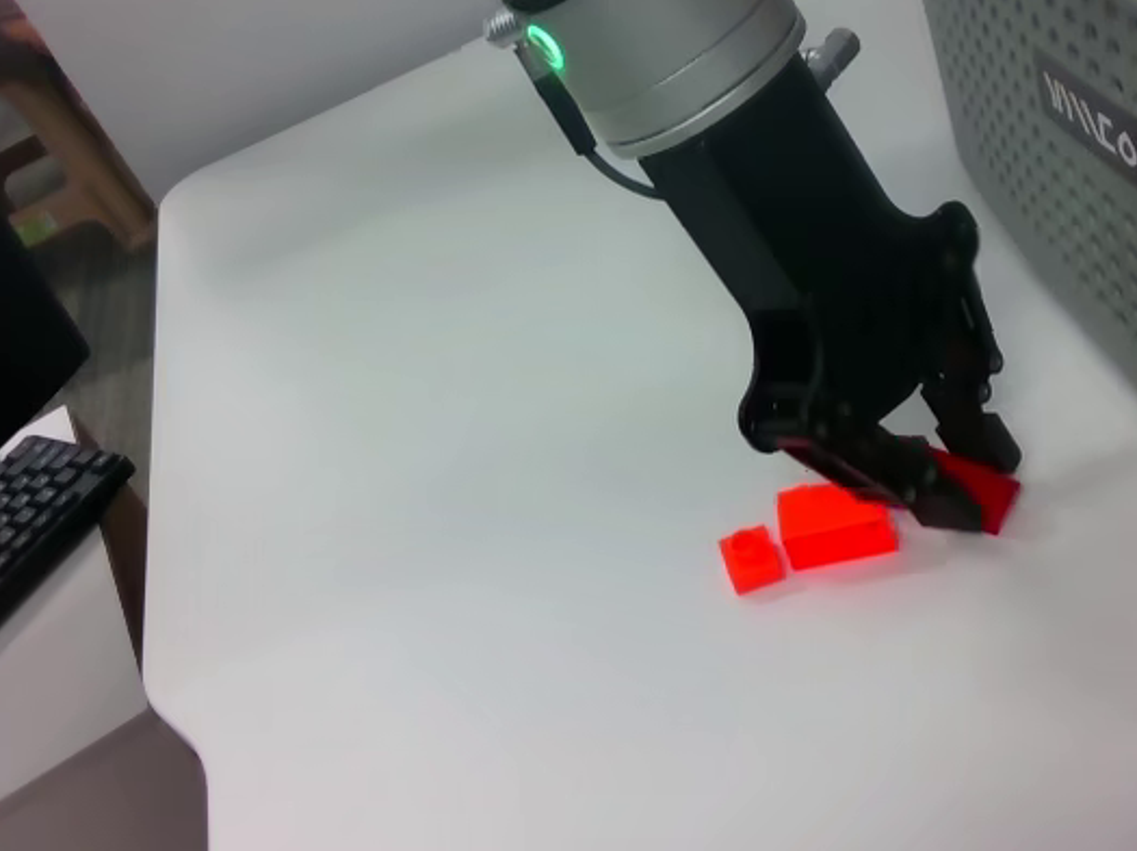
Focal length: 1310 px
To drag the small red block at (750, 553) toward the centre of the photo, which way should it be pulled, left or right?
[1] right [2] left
[2]
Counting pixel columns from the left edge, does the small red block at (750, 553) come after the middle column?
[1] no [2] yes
[2]
